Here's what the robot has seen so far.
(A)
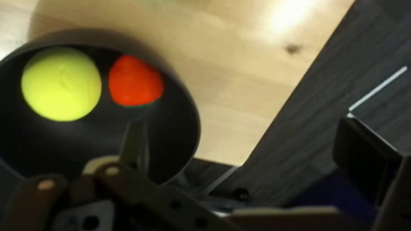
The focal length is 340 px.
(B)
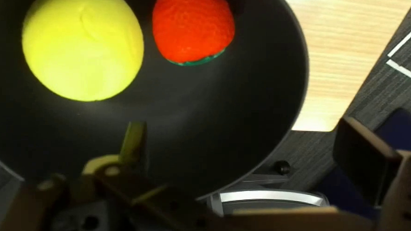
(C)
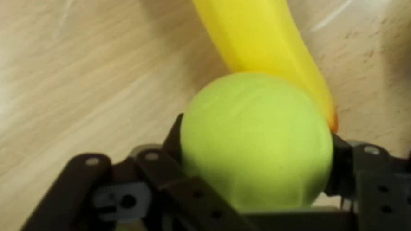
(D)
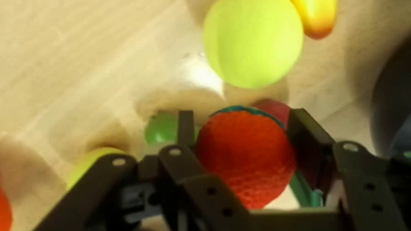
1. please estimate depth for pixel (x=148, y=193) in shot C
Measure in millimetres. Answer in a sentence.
The range from the camera to pixel (x=148, y=193) in shot C is 112 millimetres.
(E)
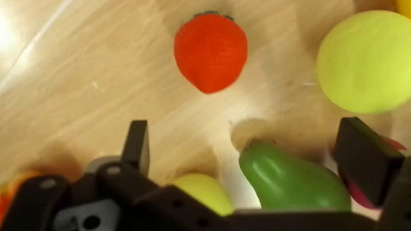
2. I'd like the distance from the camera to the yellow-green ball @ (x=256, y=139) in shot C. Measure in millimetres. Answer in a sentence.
The yellow-green ball @ (x=256, y=139) in shot C appears at a camera distance of 122 millimetres.
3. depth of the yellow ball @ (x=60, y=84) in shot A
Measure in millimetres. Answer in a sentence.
The depth of the yellow ball @ (x=60, y=84) in shot A is 238 millimetres.
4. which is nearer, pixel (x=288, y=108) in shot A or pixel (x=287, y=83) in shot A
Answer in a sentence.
Between pixel (x=288, y=108) in shot A and pixel (x=287, y=83) in shot A, the one closer to the camera is pixel (x=287, y=83) in shot A.
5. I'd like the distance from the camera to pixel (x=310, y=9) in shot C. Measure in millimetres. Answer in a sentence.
Relative to the camera, pixel (x=310, y=9) in shot C sits at a depth of 172 millimetres.
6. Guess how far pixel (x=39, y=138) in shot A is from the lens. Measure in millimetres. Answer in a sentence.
The camera sees pixel (x=39, y=138) in shot A at a depth of 311 millimetres.
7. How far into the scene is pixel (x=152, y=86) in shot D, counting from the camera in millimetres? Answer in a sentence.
The camera depth at pixel (x=152, y=86) in shot D is 253 millimetres.
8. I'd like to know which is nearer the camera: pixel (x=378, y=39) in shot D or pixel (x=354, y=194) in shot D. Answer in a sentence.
When pixel (x=378, y=39) in shot D and pixel (x=354, y=194) in shot D are compared by distance to the camera, the closer is pixel (x=354, y=194) in shot D.
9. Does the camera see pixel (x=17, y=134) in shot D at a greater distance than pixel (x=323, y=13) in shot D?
yep
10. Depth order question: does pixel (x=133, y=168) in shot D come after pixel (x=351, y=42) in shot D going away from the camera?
nope
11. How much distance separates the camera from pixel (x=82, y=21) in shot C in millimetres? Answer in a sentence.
The photo places pixel (x=82, y=21) in shot C at a depth of 161 millimetres.
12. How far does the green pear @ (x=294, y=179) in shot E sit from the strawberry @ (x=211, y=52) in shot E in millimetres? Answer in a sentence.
The 3D distance between the strawberry @ (x=211, y=52) in shot E and the green pear @ (x=294, y=179) in shot E comes to 113 millimetres.
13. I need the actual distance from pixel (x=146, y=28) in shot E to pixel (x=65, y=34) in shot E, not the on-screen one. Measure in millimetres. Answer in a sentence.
The straight-line distance between pixel (x=146, y=28) in shot E and pixel (x=65, y=34) in shot E is 51 millimetres.
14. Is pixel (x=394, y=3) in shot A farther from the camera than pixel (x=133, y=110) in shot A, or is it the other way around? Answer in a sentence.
Seen from the camera, of pixel (x=394, y=3) in shot A and pixel (x=133, y=110) in shot A the further one is pixel (x=394, y=3) in shot A.
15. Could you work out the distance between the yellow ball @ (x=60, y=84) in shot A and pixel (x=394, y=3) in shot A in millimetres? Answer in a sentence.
A string stretched from the yellow ball @ (x=60, y=84) in shot A to pixel (x=394, y=3) in shot A would measure 1306 millimetres.
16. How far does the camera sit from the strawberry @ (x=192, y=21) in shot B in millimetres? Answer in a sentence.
The estimated depth of the strawberry @ (x=192, y=21) in shot B from the camera is 170 millimetres.
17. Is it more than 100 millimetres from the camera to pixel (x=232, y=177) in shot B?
yep
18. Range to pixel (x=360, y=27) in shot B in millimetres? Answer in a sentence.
The distance between the camera and pixel (x=360, y=27) in shot B comes out to 241 millimetres.
